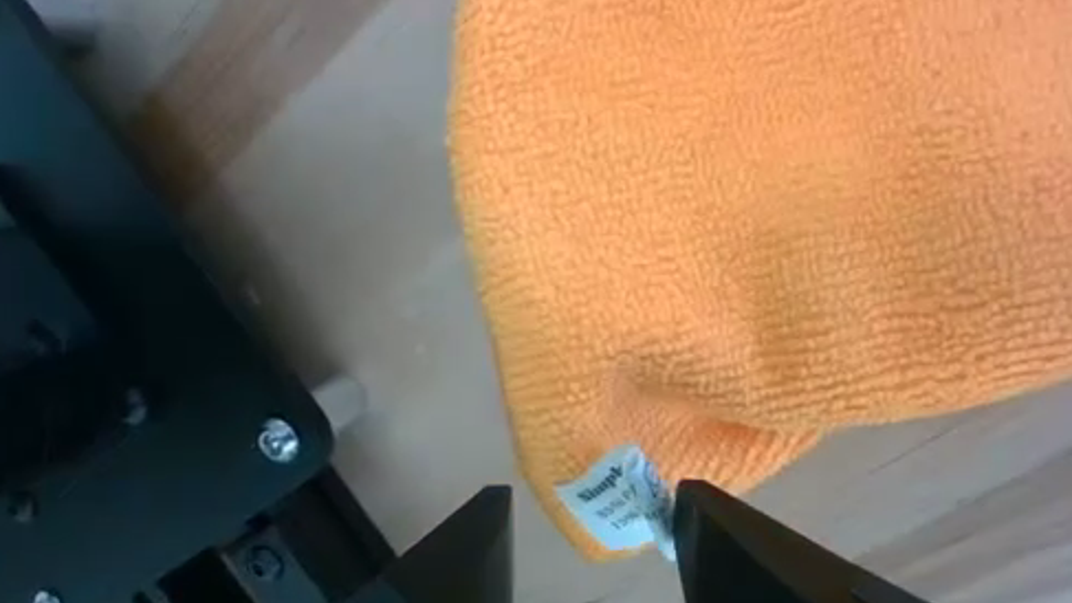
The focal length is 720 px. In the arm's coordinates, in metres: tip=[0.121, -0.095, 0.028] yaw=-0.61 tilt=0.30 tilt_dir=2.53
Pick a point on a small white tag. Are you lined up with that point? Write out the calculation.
Small white tag: pixel (617, 500)
Going straight down, the gripper lands at: (599, 494)
Error right in the image ~ 0.003 m
Error up in the image ~ 0.000 m
Image right, in the arm's axes = (cos(yaw), sin(yaw)) = (cos(-0.61), sin(-0.61)) = (0.820, -0.573)
Image up, in the arm's axes = (-sin(yaw), cos(yaw)) = (0.573, 0.820)
Move = error right * image right + error up * image up = 0.003 * (0.820, -0.573) + 0.000 * (0.573, 0.820) = (0.002, -0.002) m
Target = tip + move = (0.121, -0.095) + (0.002, -0.002) = (0.123, -0.097) m
Distance to move = sqrt(0.002**2 + (-0.002)**2) = 0.003 m
Lined up (within 0.02 m)? 0.003 < 0.02, so yes
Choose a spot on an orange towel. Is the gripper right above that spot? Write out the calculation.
Orange towel: pixel (841, 205)
Going straight down, the gripper lands at: (599, 494)
Error right in the image ~ 0.032 m
Error up in the image ~ 0.045 m
Image right, in the arm's axes = (cos(yaw), sin(yaw)) = (cos(-0.61), sin(-0.61)) = (0.820, -0.573)
Image up, in the arm's axes = (-sin(yaw), cos(yaw)) = (0.573, 0.820)
Move = error right * image right + error up * image up = 0.032 * (0.820, -0.573) + 0.045 * (0.573, 0.820) = (0.052, 0.019) m
Target = tip + move = (0.121, -0.095) + (0.052, 0.019) = (0.173, -0.076) m
Distance to move = sqrt(0.052**2 + 0.019**2) = 0.055 m
Lined up (within 0.02 m)? 0.055 >= 0.02, so no
